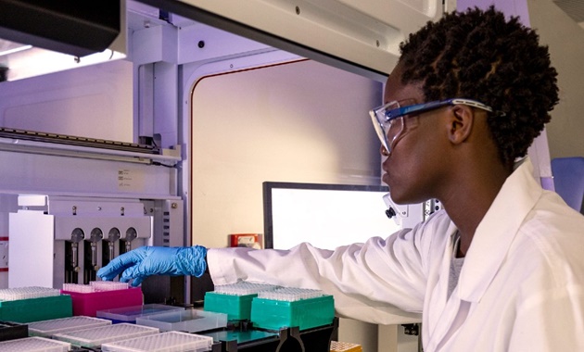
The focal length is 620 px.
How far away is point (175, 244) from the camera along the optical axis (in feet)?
8.77

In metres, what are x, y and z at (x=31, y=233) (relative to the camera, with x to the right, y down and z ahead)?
(-0.87, 0.19, 2.07)

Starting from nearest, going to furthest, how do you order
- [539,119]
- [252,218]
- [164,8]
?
[164,8] → [539,119] → [252,218]

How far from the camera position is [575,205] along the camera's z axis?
11.1 feet

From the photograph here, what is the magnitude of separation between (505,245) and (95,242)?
1.48 meters

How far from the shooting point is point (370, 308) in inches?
74.6

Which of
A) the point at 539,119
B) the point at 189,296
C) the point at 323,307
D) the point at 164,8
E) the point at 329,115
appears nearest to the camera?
the point at 164,8

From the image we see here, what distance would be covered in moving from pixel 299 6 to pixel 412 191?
47 cm

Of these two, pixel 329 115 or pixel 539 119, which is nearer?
pixel 539 119

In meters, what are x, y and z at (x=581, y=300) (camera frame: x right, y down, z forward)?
(0.49, 0.21, 1.05)

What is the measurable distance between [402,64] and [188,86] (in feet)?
5.17

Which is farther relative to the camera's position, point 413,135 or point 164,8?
point 413,135

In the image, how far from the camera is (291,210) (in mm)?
2902

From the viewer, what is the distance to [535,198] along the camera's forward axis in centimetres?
124

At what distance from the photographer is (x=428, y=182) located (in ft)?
4.43

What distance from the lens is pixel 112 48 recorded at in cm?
111

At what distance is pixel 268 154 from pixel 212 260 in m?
1.33

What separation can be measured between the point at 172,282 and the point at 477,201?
1.12m

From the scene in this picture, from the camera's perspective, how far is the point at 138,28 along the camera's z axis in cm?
279

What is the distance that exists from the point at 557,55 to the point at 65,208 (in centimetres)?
338

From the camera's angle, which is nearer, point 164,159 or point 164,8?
point 164,8

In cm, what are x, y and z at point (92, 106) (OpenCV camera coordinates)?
(-84, -29, 260)

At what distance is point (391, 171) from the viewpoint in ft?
4.64
